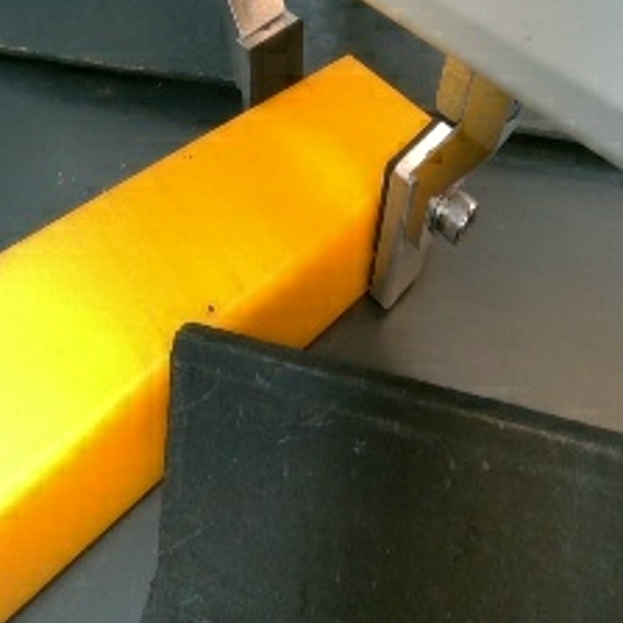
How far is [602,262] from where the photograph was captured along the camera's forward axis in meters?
0.15

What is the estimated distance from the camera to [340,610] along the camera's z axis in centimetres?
8.8

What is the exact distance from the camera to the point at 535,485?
0.08m

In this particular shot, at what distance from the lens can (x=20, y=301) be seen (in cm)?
9.5

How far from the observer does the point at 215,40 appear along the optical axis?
0.19 meters

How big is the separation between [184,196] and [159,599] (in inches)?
2.77

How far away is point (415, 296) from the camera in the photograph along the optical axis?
144 mm

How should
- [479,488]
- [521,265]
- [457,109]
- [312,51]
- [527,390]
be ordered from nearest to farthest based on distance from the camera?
1. [479,488]
2. [457,109]
3. [527,390]
4. [521,265]
5. [312,51]

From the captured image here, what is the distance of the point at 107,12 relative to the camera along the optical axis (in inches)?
7.84

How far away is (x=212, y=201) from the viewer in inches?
4.33

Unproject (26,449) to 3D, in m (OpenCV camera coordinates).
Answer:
(-0.054, 0.019, 0.080)

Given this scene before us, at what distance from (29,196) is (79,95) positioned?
58 millimetres

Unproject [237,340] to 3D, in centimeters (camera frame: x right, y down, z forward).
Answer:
(-1.5, 0.4, 8.7)

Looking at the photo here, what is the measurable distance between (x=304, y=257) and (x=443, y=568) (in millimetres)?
58

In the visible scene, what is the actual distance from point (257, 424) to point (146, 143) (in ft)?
0.45

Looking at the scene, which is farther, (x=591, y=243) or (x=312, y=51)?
(x=312, y=51)

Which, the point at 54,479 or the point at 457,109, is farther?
the point at 457,109
